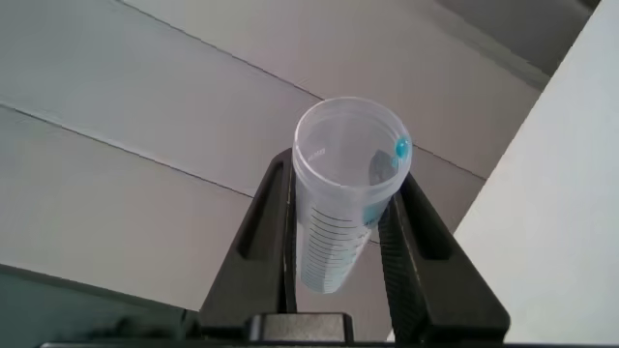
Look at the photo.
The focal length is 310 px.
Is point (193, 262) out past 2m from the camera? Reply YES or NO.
NO
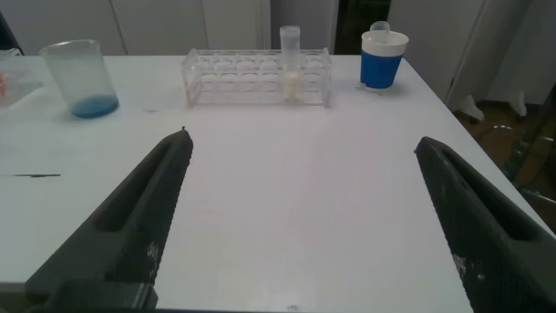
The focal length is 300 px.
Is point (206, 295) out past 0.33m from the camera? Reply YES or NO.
NO
